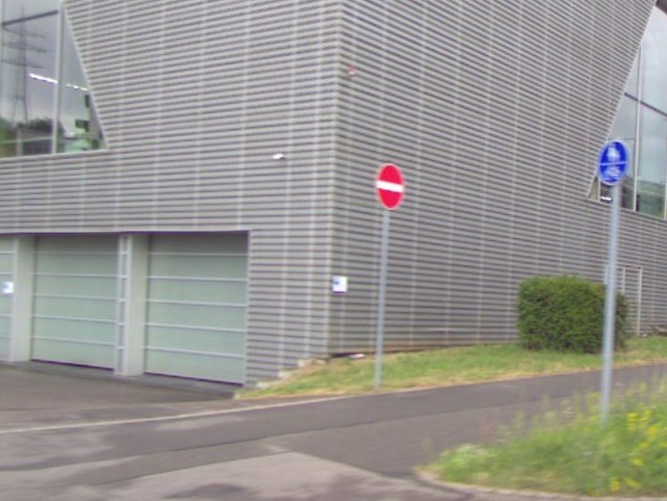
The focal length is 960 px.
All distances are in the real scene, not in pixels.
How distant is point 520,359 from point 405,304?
11.0ft

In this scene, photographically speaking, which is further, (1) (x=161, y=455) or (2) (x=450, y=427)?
(2) (x=450, y=427)

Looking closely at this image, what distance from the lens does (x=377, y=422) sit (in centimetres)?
985

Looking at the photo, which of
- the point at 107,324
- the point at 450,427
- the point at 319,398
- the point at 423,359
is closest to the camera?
the point at 450,427

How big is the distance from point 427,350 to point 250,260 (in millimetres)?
3863

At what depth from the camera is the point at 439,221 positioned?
19.6 meters

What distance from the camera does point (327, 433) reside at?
9.24 metres

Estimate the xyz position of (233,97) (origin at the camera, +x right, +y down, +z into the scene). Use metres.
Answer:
(-1.88, -2.81, 19.01)

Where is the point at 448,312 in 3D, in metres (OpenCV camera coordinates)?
(2.43, 1.25, 19.87)

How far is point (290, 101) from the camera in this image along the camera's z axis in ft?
58.9

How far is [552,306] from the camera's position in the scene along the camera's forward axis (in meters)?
18.3

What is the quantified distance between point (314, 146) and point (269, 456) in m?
9.98

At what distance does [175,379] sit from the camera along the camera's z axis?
66.7ft

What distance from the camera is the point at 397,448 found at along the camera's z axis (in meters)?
8.54

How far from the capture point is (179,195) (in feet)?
65.1

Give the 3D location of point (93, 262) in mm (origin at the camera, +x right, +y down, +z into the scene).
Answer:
(-5416, 296, 22838)

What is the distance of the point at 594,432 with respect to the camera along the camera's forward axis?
8188mm

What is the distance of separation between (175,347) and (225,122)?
482 centimetres

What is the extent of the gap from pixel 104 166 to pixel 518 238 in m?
9.33

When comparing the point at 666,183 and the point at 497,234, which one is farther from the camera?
the point at 666,183

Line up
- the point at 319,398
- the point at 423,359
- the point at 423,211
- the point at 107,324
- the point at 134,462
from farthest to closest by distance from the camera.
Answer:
the point at 107,324, the point at 423,211, the point at 423,359, the point at 319,398, the point at 134,462

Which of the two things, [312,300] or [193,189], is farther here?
[193,189]

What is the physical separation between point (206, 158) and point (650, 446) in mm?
13268
